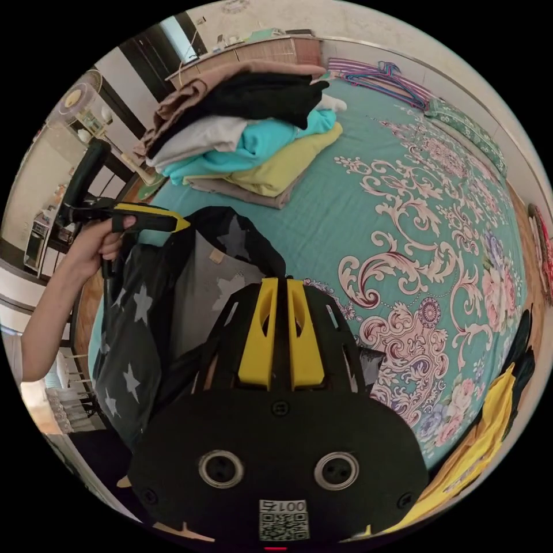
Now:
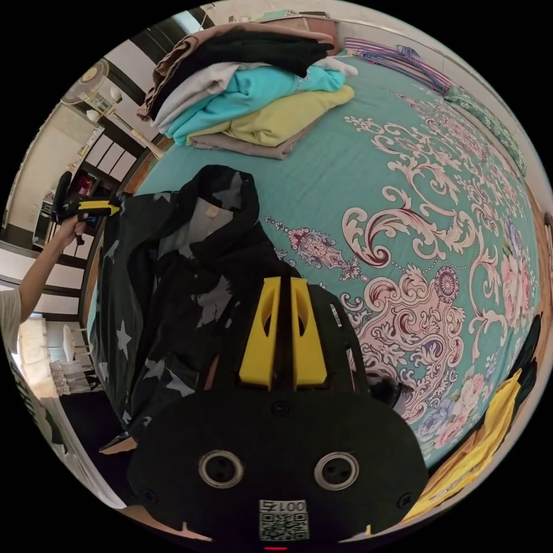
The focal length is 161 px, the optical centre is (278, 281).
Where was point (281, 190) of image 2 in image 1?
[283, 242]
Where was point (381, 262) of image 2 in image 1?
[372, 303]
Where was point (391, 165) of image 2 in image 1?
[378, 208]
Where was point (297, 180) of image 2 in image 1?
[296, 231]
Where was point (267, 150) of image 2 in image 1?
[266, 200]
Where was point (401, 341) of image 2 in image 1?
[392, 365]
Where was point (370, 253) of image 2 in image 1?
[362, 296]
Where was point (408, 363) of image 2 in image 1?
[400, 382]
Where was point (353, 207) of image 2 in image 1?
[347, 256]
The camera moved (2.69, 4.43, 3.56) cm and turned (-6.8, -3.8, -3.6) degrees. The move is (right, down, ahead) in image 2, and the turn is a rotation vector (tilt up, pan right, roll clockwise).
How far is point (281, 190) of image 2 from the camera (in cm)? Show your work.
In image 1: (283, 242)
Lens distortion: too large to triangulate
Depth by eye ≈ 23.5 cm
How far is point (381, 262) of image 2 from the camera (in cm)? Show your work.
In image 1: (372, 303)
Lens distortion: too large to triangulate
Depth by eye ≈ 19.0 cm
